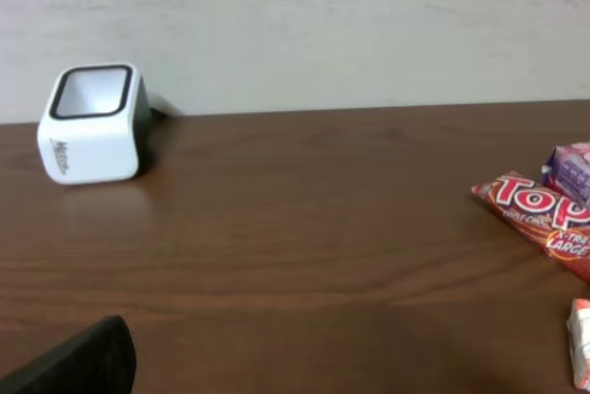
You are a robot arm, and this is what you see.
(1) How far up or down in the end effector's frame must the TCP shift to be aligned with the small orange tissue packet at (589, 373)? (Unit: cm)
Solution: down 13
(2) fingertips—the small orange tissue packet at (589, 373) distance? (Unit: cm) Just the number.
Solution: 22
